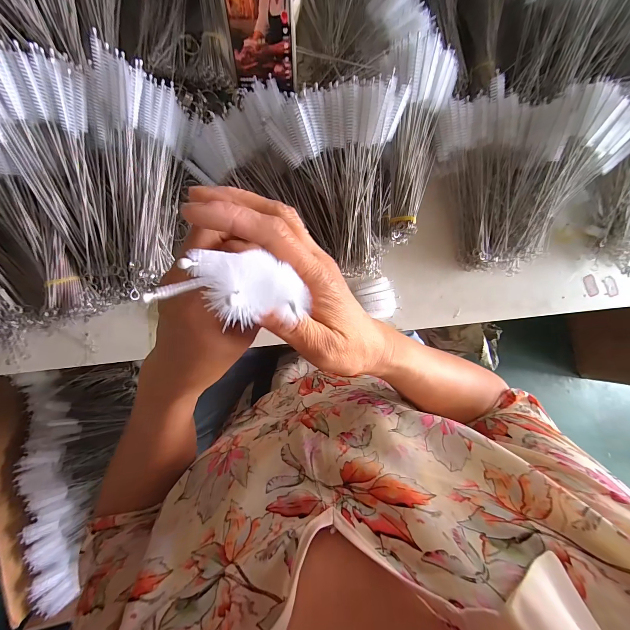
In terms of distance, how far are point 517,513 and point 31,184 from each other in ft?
1.598

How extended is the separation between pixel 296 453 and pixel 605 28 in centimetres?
66.9

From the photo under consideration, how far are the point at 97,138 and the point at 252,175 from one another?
157 millimetres

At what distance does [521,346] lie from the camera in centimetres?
132.4

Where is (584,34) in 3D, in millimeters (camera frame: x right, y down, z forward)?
(363, -379, 383)

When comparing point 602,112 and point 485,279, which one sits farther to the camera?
point 485,279

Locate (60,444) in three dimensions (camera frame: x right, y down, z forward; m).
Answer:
(-0.553, 0.281, 0.616)

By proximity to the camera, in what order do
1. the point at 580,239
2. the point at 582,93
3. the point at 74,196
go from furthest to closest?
the point at 580,239
the point at 582,93
the point at 74,196

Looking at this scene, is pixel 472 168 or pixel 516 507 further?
pixel 472 168

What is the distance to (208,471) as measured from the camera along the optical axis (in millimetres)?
241

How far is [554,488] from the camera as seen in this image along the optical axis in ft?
0.571

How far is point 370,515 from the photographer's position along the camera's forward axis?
0.179 meters

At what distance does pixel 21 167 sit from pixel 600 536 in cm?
52.2

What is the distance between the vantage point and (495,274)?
442mm

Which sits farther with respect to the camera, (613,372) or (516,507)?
(613,372)

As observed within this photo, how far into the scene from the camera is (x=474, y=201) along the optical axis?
0.396 m

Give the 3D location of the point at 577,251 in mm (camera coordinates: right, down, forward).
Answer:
(430, -105, 465)

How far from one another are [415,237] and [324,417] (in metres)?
0.309

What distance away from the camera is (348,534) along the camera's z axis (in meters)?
0.170

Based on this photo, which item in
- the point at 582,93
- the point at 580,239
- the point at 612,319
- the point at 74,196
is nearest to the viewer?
the point at 74,196

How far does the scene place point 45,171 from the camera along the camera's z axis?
0.918 feet

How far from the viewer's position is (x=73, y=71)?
267mm

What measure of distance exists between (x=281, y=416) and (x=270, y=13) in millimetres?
438
